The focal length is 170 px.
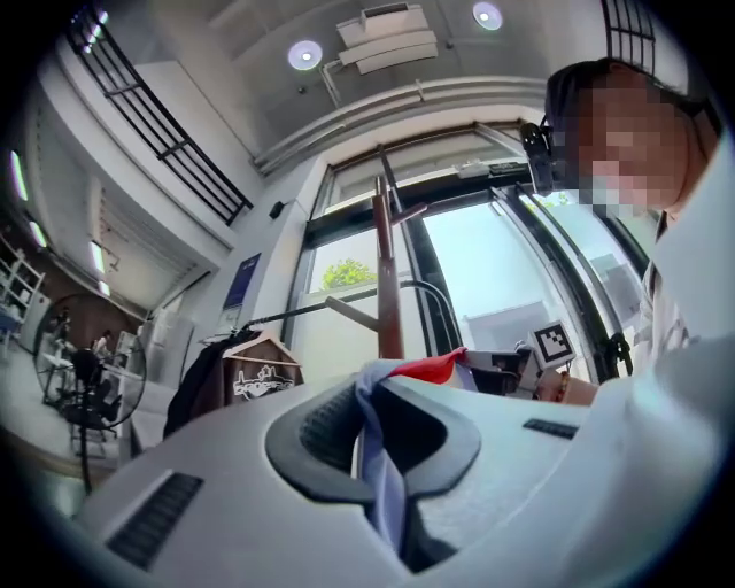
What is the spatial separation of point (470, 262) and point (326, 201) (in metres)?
2.00

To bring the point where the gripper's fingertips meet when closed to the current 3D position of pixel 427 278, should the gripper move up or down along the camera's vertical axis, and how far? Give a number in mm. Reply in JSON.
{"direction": "up", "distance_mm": 116}

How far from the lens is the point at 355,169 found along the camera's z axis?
2.66 meters

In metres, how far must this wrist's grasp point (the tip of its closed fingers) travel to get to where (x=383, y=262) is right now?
0.15

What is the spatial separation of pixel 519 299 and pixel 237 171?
3.90 m

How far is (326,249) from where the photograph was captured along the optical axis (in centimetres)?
158.1

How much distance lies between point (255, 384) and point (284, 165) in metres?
3.65

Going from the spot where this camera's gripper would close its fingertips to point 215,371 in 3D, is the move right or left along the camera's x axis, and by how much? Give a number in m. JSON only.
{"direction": "left", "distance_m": 0.520}

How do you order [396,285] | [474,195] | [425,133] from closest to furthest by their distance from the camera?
[396,285]
[474,195]
[425,133]

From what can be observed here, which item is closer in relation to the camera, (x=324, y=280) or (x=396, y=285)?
(x=396, y=285)

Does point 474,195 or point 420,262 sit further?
point 474,195

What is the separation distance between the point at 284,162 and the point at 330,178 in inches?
44.85

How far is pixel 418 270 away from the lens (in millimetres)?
941

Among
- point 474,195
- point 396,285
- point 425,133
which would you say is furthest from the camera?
point 425,133

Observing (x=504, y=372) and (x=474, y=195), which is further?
(x=474, y=195)

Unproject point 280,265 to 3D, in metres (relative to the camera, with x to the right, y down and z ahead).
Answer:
(-0.646, -0.180, 1.243)

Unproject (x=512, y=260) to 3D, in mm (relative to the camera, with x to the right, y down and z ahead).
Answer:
(861, -171, 827)

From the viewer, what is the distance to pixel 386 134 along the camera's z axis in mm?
2260

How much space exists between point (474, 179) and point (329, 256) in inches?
55.50

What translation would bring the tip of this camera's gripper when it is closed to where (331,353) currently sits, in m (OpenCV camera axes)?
(-0.216, 0.338, 0.903)

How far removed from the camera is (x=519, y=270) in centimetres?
78.2

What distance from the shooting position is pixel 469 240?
1.00m

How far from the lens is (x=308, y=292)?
137.8 centimetres

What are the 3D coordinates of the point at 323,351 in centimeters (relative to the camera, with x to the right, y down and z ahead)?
(-26.4, 39.4, 103.5)

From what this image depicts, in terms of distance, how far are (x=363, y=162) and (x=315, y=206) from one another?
4.805ft

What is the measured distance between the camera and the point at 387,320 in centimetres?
19.0

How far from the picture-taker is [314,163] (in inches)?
84.64
